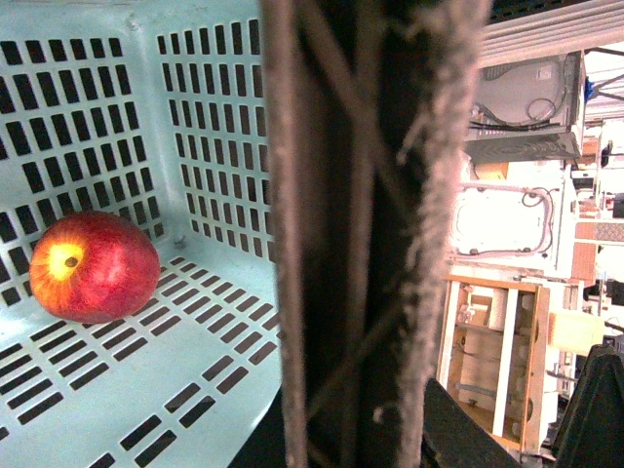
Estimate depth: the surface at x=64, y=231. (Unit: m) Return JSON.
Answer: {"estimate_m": 0.251}
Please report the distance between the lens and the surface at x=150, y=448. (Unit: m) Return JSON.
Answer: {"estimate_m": 0.215}
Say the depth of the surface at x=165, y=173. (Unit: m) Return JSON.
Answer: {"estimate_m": 0.334}
